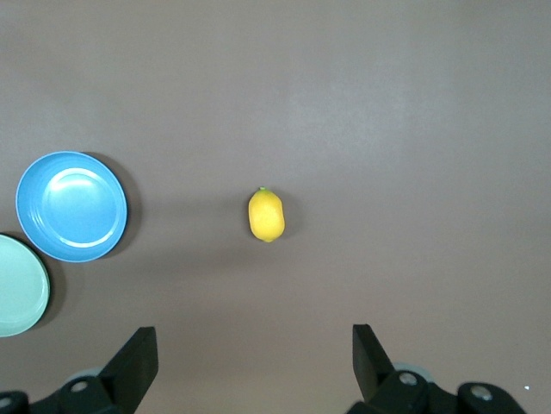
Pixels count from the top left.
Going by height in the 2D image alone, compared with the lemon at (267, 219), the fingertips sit lower.
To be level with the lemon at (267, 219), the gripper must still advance 0.378 m.
